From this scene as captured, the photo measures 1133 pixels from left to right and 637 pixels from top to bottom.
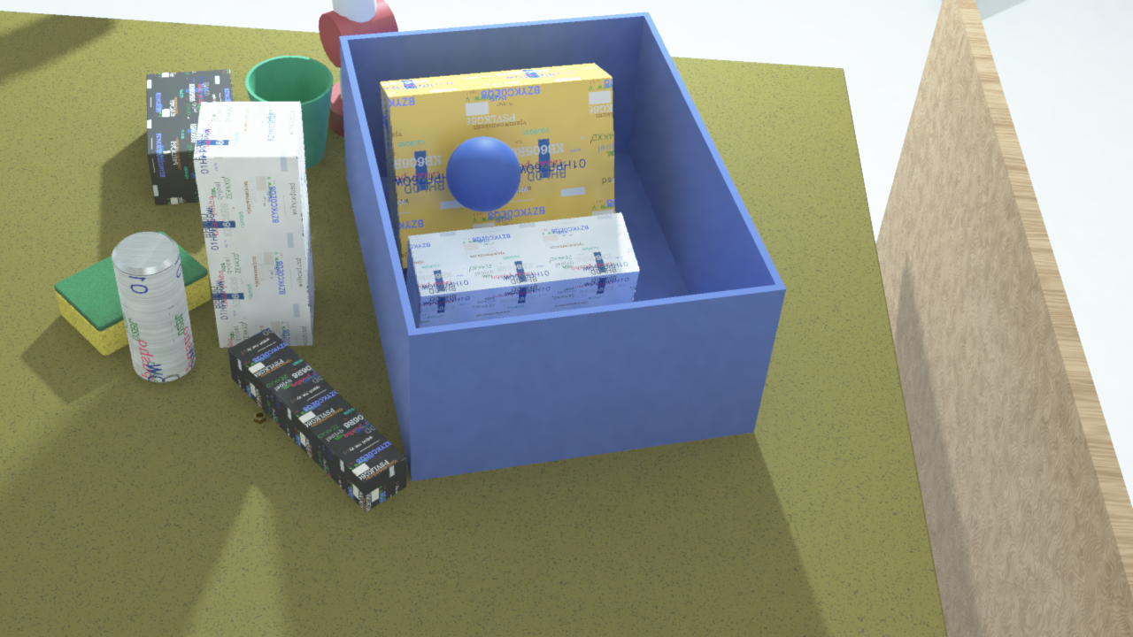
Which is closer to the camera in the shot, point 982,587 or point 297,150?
point 297,150

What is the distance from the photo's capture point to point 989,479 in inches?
54.65

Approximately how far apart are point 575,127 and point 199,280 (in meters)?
0.368

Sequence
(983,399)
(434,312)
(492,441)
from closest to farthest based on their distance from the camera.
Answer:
(492,441) → (434,312) → (983,399)

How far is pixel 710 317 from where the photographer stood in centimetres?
118.8

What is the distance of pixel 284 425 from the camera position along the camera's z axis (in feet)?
4.148

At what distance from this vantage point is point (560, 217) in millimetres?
1405

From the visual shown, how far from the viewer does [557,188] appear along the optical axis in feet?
4.573

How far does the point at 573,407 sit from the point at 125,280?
37.7cm

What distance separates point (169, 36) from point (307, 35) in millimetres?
152

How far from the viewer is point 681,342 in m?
1.201

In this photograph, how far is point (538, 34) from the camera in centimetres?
144.1

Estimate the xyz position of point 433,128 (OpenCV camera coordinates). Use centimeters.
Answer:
(-11.9, -17.0, 134.5)

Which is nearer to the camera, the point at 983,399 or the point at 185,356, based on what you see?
the point at 185,356

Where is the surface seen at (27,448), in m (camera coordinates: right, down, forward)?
(-0.445, 0.107, 1.241)

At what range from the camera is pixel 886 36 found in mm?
3072

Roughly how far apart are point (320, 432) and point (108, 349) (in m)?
0.231
